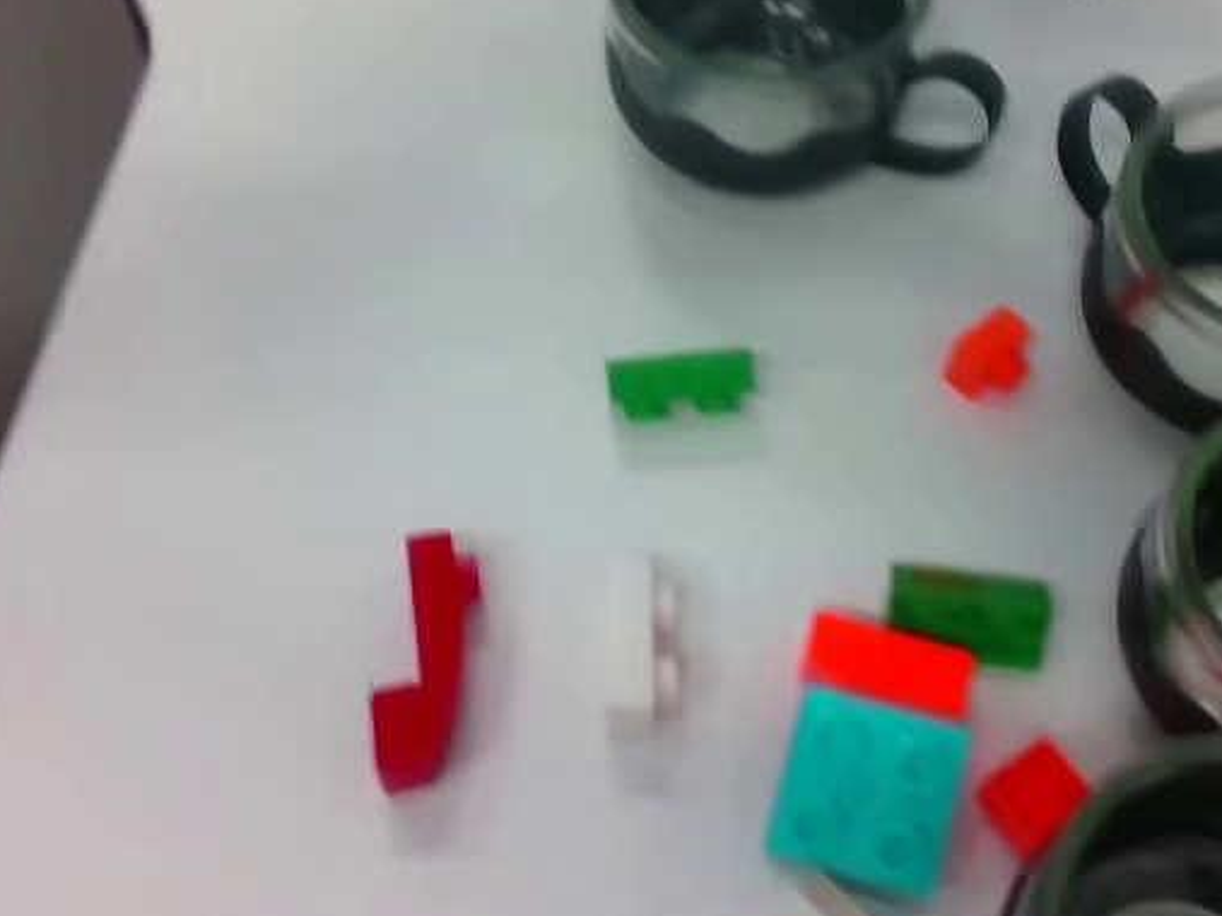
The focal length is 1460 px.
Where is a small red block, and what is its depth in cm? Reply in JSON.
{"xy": [1037, 789], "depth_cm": 26.8}
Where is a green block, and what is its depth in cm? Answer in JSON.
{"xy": [996, 615], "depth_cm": 28.4}
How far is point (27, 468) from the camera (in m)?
0.307
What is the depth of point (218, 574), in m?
0.295
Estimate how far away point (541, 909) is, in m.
0.262
